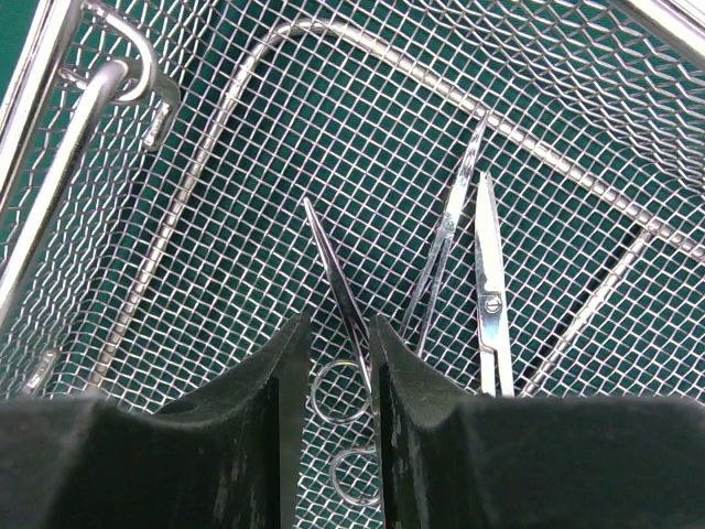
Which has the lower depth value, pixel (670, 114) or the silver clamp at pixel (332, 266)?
pixel (670, 114)
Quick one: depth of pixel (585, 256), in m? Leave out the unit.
0.157
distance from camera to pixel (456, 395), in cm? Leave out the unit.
7.9
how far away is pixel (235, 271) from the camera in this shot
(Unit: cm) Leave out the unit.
16.2
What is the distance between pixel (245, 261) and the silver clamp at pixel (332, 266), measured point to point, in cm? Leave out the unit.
3.3
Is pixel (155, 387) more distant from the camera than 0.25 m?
No
